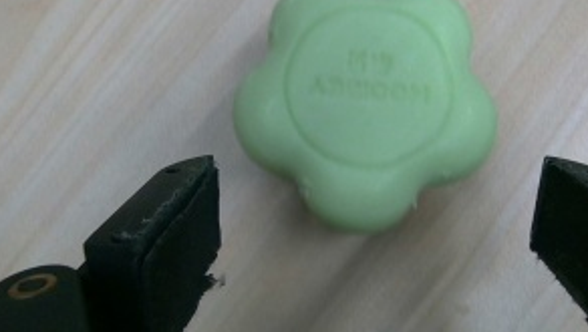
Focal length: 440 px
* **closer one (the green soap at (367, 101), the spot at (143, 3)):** the green soap at (367, 101)
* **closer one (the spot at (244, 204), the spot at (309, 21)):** the spot at (309, 21)
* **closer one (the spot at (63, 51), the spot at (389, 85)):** the spot at (389, 85)
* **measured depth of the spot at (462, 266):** 12.6 centimeters
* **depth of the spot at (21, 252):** 13.9 centimeters
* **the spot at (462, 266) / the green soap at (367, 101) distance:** 6.2 centimeters
